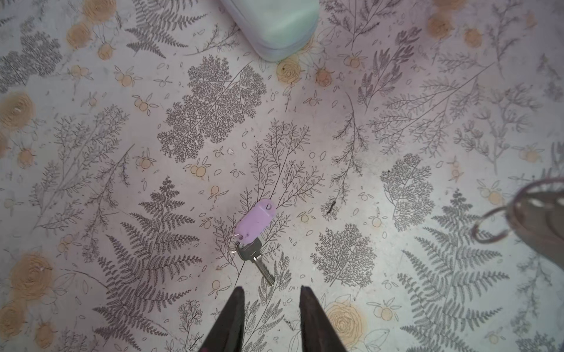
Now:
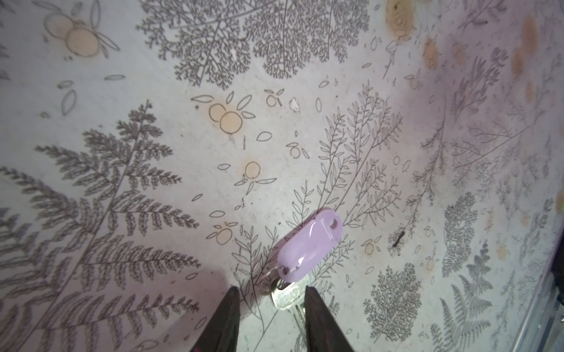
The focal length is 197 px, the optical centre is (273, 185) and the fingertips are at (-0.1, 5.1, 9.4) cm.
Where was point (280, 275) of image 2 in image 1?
[238, 240]
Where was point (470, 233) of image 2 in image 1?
[425, 188]
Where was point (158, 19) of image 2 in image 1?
[166, 143]
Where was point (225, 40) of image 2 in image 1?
[191, 138]
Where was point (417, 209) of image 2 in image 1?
[344, 182]
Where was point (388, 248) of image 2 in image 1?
[322, 215]
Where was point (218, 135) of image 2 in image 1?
[196, 179]
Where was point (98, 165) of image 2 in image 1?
[155, 205]
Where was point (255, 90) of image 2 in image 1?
[209, 153]
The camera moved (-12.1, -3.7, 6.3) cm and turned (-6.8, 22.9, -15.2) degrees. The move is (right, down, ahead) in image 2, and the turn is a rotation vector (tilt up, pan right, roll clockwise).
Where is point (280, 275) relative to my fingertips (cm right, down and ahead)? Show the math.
Same point in image 1: (238, 240)
Lens distortion: small
Without the rotation = (238, 240) rotated by (6.8, -22.9, 15.2) degrees = (135, 199)
Disparity in x = 135 - 280 = -145 px
Pixels from centre = 135 - 273 = -138 px
Depth = (focal length * move right - pixels from centre * move ahead) / disparity = (197 * (-12.1) - (-138) * 6.3) / (-145) = (-2383.7 - (-869.4)) / (-145) = -1514.3 / (-145) = 10.4 cm
Right of the camera: about 0.3 cm
Down from the camera: about 4.5 cm
From the fingertips = (right, down, depth) - fingertips = (0.3, 4.5, 10.4) - (-0.1, 5.1, 9.4) = (0.4, -0.6, 1.0) cm
If I closed now, would that point be between the fingertips? maybe
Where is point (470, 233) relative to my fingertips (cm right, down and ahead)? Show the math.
Same point in image 1: (425, 188)
Lens distortion: small
Without the rotation = (425, 188) rotated by (6.8, -22.9, 15.2) degrees = (323, 189)
Disparity in x = 323 - 470 = -147 px
Pixels from centre = 323 - 273 = 50 px
Depth = (focal length * move right - pixels from centre * move ahead) / disparity = (197 * (-12.1) - 50 * 6.3) / (-147) = (-2383.7 - 315) / (-147) = -2698.7 / (-147) = 18.4 cm
Right of the camera: about 18.4 cm
Down from the camera: about 4.2 cm
From the fingertips = (right, down, depth) - fingertips = (18.4, 4.2, 18.4) - (-0.1, 5.1, 9.4) = (18.5, -0.9, 9.0) cm
If I closed now, would that point be between the fingertips? no
